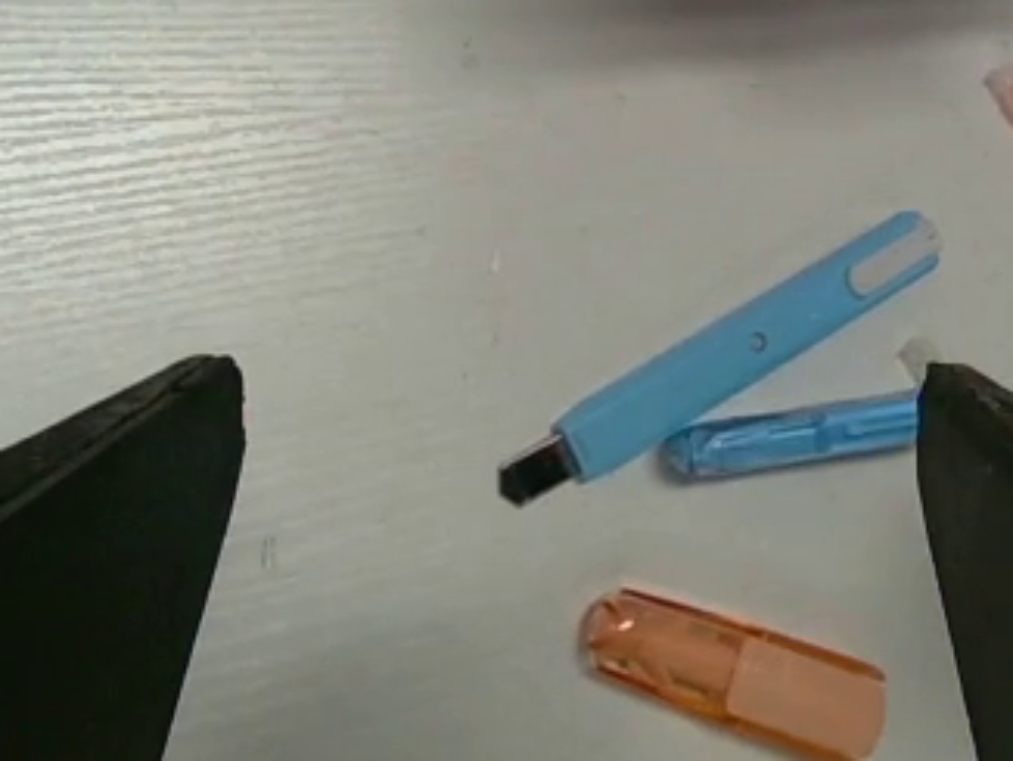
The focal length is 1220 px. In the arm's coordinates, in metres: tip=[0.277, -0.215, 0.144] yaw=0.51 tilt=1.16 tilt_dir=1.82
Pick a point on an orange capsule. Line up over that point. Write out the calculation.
Orange capsule: at (803, 697)
Going straight down, the gripper lands at: (281, 438)
Offset right in the picture ≈ 0.129 m
Offset up in the picture ≈ -0.061 m
Picture right, in the arm's axes = (cos(yaw), sin(yaw)) = (cos(0.51), sin(0.51)) = (0.873, 0.488)
Picture up, in the arm's axes = (-sin(yaw), cos(yaw)) = (-0.488, 0.873)
Move = offset right * picture right + offset up * picture up = 0.129 * (0.873, 0.488) + (-0.061) * (-0.488, 0.873) = (0.142, 0.010) m
Target = tip + move = (0.277, -0.215) + (0.142, 0.010) = (0.419, -0.205) m
Length of the move = sqrt(0.142^2 + 0.010^2) = 0.142 m
Lined up already (within 0.02 m)? 0.142 >= 0.02, so no
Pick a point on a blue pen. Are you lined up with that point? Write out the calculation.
Blue pen: at (678, 386)
Going straight down, the gripper lands at: (281, 438)
Offset right in the picture ≈ 0.096 m
Offset up in the picture ≈ 0.015 m
Picture right, in the arm's axes = (cos(yaw), sin(yaw)) = (cos(0.51), sin(0.51)) = (0.873, 0.488)
Picture up, in the arm's axes = (-sin(yaw), cos(yaw)) = (-0.488, 0.873)
Move = offset right * picture right + offset up * picture up = 0.096 * (0.873, 0.488) + 0.015 * (-0.488, 0.873) = (0.076, 0.060) m
Target = tip + move = (0.277, -0.215) + (0.076, 0.060) = (0.353, -0.155) m
Length of the move = sqrt(0.076^2 + 0.060^2) = 0.097 m
Lined up (within 0.02 m)? 0.097 >= 0.02, so no
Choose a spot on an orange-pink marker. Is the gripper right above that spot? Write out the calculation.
Orange-pink marker: at (1008, 85)
Going straight down, the gripper lands at: (281, 438)
Offset right in the picture ≈ 0.218 m
Offset up in the picture ≈ 0.114 m
Picture right, in the arm's axes = (cos(yaw), sin(yaw)) = (cos(0.51), sin(0.51)) = (0.873, 0.488)
Picture up, in the arm's axes = (-sin(yaw), cos(yaw)) = (-0.488, 0.873)
Move = offset right * picture right + offset up * picture up = 0.218 * (0.873, 0.488) + 0.114 * (-0.488, 0.873) = (0.135, 0.206) m
Target = tip + move = (0.277, -0.215) + (0.135, 0.206) = (0.412, -0.009) m
Length of the move = sqrt(0.135^2 + 0.206^2) = 0.246 m
Lined up (within 0.02 m)? 0.246 >= 0.02, so no
